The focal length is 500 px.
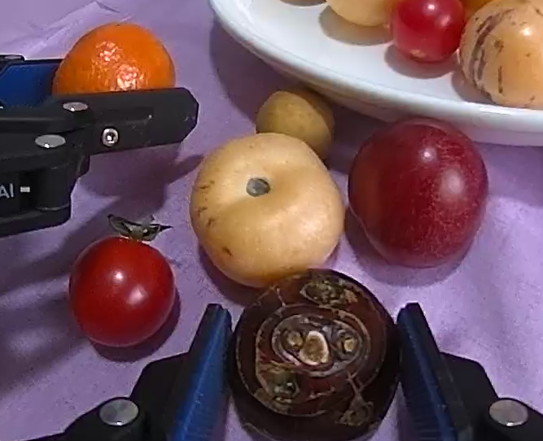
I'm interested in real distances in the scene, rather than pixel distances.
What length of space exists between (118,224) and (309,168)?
58 mm

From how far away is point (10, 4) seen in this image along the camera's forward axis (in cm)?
34.0

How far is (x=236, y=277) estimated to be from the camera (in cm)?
13.6

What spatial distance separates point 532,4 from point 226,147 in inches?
4.43

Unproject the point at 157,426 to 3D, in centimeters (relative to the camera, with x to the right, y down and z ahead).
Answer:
(-2.0, 3.5, 7.8)

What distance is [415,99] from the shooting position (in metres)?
0.13

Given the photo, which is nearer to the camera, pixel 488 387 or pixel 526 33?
pixel 488 387

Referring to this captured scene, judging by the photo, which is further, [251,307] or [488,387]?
[251,307]

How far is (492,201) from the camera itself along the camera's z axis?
0.487ft

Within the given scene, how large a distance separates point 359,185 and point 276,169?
0.02m

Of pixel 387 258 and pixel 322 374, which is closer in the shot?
pixel 322 374

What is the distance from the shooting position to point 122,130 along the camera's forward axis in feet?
0.45

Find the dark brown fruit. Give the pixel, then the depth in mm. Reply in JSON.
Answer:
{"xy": [314, 358], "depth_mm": 105}

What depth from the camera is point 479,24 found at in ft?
0.49

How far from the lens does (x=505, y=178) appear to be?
154 millimetres

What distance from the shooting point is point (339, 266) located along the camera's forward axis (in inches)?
5.78

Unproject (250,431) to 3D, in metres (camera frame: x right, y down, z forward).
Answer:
(-0.006, 0.054, 0.121)

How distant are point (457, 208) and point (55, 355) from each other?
12.6cm
